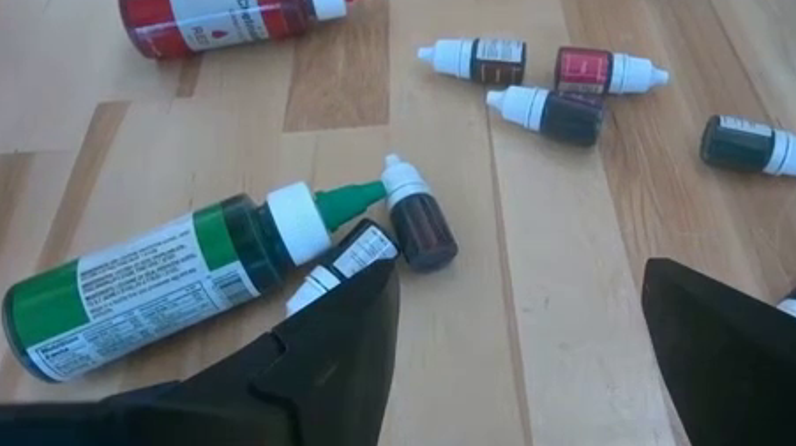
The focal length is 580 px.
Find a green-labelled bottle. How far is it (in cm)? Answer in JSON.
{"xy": [99, 307], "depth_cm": 17.2}
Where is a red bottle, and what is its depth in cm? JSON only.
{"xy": [193, 11], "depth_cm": 25.4}
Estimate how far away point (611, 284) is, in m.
0.206
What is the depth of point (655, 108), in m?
0.252
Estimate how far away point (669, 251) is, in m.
0.213
